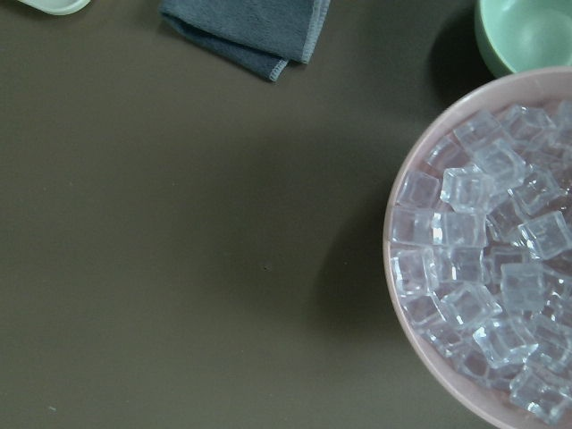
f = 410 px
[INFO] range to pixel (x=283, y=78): 35 cm.
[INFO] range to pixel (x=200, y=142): 35 cm.
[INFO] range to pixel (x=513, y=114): 27 cm.
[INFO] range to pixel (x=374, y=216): 33 cm.
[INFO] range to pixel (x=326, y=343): 32 cm.
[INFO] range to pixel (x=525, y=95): 27 cm.
